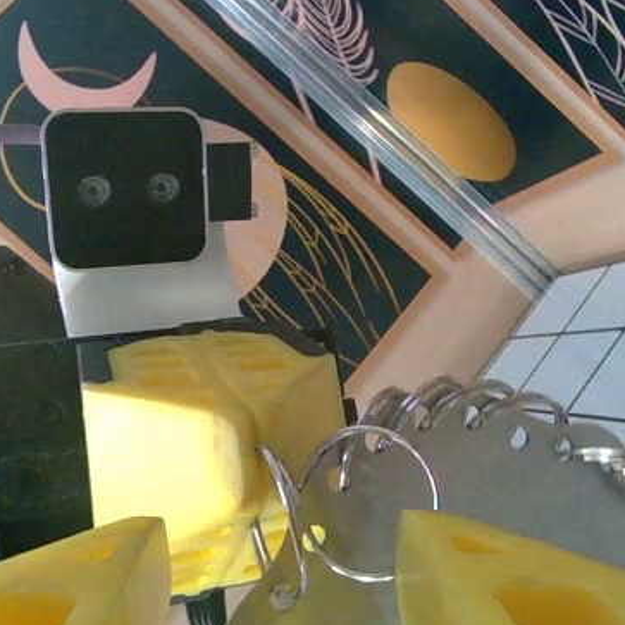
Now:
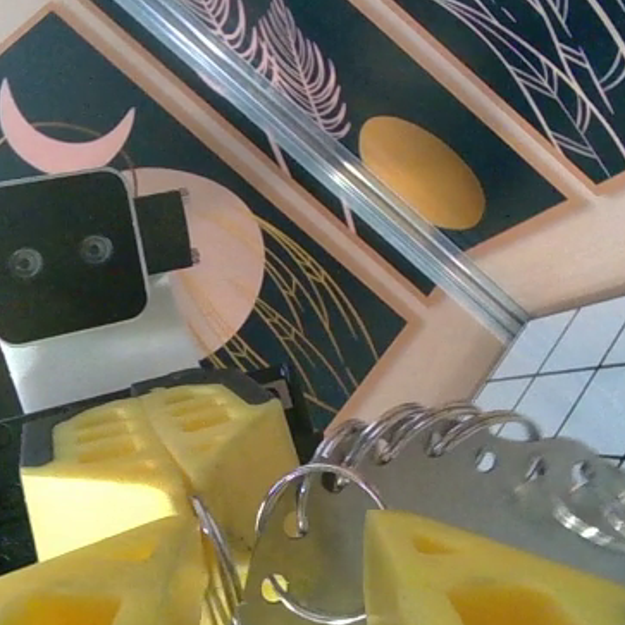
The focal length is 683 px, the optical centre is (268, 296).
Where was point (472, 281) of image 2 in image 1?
[500, 235]
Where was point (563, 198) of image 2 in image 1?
[598, 151]
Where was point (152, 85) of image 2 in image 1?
[174, 28]
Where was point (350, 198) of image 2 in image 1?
[376, 147]
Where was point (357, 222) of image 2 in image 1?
[383, 173]
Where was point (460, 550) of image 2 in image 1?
on the gripper
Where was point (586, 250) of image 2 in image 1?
[620, 206]
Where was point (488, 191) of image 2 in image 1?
[519, 143]
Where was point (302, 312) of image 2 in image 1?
[324, 264]
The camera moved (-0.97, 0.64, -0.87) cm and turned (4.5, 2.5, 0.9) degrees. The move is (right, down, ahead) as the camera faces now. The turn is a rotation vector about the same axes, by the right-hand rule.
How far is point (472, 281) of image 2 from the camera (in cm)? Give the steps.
Same point in image 1: (500, 235)
Lens distortion: small
Corrected for the turn = (500, 235) rotated by (-4.5, -2.5, -0.9) degrees = (466, 286)
Parallax in x = 466 − 472 = -6 px, too small to triangulate
Depth by eye ≈ 89.0 cm
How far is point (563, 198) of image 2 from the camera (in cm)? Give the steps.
Same point in image 1: (598, 151)
Lens distortion: small
Corrected for the turn = (598, 151) rotated by (-4.5, -2.5, -0.9) degrees = (556, 204)
Parallax in x = 556 − 563 = -7 px, too small to triangulate
Depth by eye ≈ 67.9 cm
